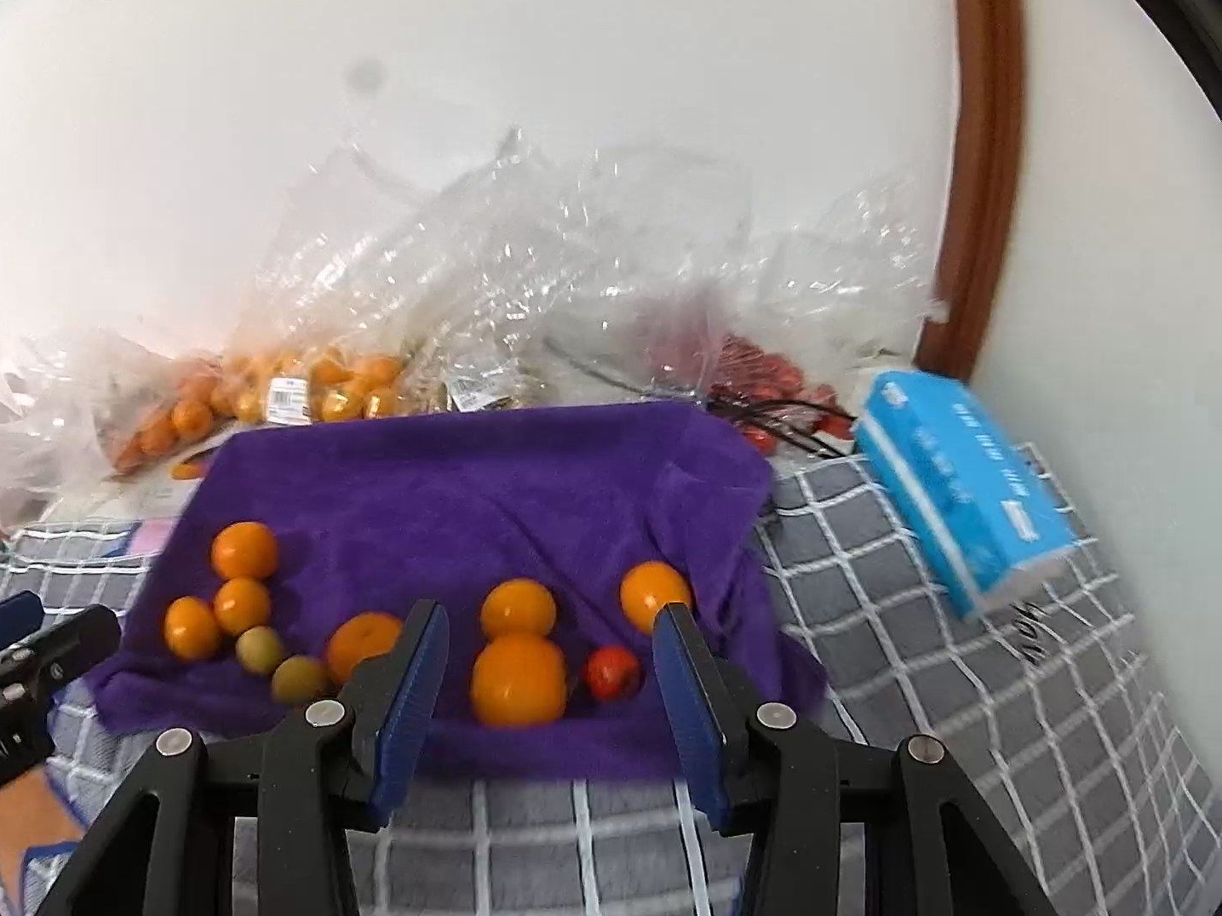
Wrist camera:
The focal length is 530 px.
Q1. Would someone who claims the blue tissue pack lies right of the image centre be mistaken?
A1. no

Q2. In a mirror-image copy of the picture, is the blue tissue pack farther right than the small red fruit near (609,672)?
A2. no

